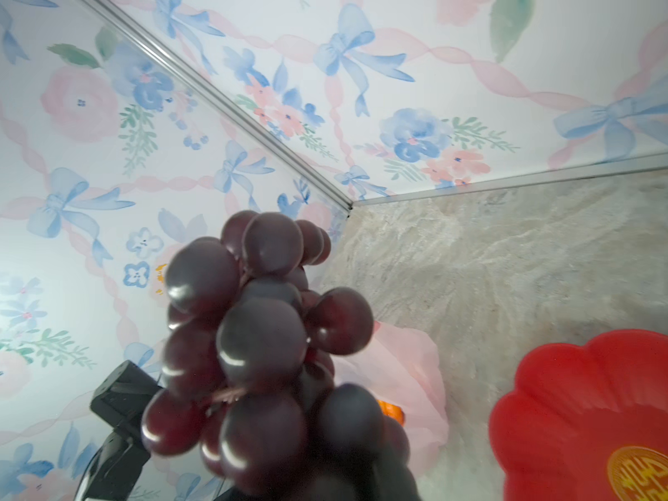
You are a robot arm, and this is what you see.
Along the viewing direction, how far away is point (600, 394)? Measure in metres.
0.329 metres
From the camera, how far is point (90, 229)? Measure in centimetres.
60.8 centimetres
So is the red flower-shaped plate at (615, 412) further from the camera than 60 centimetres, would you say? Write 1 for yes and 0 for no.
0
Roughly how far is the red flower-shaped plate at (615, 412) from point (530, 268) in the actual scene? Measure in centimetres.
19.3 centimetres
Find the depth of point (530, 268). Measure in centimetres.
45.5 centimetres
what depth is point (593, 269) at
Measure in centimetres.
39.6 centimetres
